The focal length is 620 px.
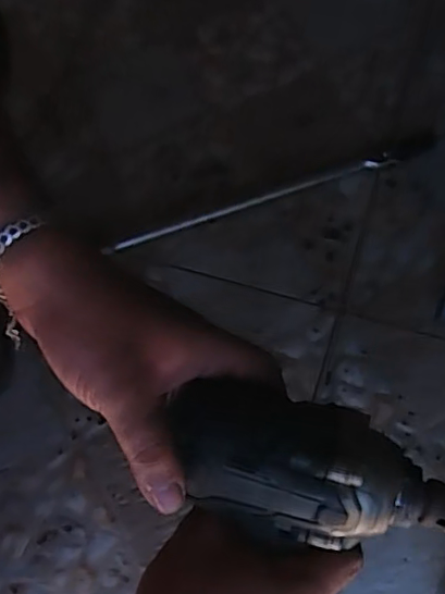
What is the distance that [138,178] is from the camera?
0.70 meters

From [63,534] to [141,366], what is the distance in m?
0.34

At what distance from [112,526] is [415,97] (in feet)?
1.81

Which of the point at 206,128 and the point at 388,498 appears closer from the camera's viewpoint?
the point at 388,498

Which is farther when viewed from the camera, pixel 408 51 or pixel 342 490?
pixel 408 51

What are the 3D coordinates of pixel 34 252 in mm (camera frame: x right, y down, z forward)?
(-79, -18, 271)

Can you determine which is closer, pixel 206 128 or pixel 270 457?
pixel 270 457

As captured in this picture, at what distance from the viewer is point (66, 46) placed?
78.8cm

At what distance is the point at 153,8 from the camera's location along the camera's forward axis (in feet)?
2.52

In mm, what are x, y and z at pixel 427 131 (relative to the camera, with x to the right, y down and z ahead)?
(224, -180, 683)

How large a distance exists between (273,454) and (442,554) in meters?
0.31

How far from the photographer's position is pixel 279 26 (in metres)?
0.76

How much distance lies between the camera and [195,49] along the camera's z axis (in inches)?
30.13

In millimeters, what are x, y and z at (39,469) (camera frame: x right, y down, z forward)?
(-168, 161, 577)

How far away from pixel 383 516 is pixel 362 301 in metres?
0.35

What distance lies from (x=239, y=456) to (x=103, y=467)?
0.32m

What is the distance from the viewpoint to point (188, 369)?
30.0cm

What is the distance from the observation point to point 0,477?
0.58 m

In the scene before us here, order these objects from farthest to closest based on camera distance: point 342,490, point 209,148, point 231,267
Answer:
point 209,148 → point 231,267 → point 342,490

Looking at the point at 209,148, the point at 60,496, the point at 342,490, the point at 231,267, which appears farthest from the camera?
the point at 209,148

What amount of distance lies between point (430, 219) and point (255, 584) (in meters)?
0.45

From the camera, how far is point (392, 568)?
1.670 ft

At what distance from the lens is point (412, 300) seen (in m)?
0.60
